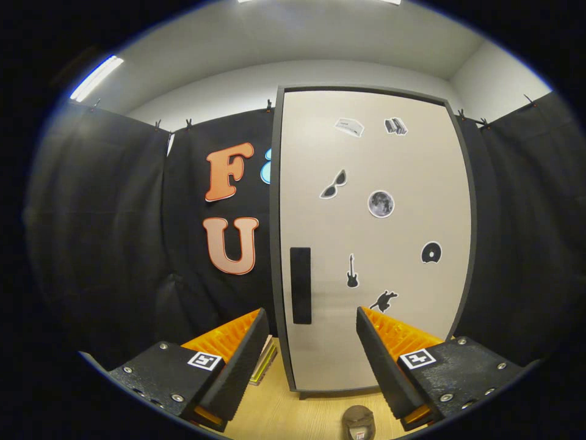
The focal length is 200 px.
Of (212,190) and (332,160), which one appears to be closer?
(332,160)

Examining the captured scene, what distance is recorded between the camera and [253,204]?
0.866m

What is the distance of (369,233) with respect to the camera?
0.285m

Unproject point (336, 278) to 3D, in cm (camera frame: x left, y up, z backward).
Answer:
(-6.5, -10.3, -29.0)

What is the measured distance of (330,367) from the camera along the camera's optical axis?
0.935 ft

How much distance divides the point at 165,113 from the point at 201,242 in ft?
4.152

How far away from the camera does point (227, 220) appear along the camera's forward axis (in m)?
0.886

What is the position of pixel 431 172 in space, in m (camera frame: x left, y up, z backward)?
(-0.231, 0.097, -0.270)

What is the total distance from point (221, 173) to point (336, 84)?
74.6 cm

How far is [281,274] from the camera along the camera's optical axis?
30.0 cm

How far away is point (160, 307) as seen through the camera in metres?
0.817

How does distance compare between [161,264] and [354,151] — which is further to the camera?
[161,264]

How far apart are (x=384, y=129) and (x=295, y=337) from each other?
446mm

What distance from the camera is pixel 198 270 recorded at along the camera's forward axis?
908mm

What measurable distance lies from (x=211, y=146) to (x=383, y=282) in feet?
3.489

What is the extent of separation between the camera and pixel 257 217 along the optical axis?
33.68 inches

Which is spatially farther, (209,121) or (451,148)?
(209,121)
